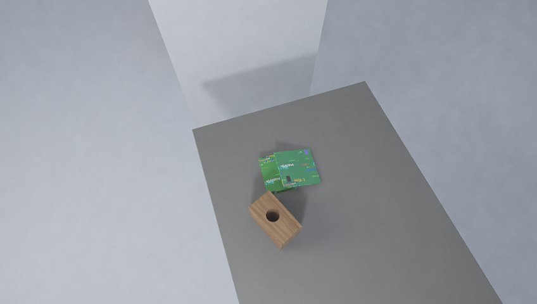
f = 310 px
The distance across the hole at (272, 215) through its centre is 2.9 cm.
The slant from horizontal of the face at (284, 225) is 0 degrees.
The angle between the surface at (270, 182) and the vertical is 90 degrees.
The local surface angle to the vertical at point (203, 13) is 0 degrees.
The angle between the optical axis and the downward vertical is 27 degrees.
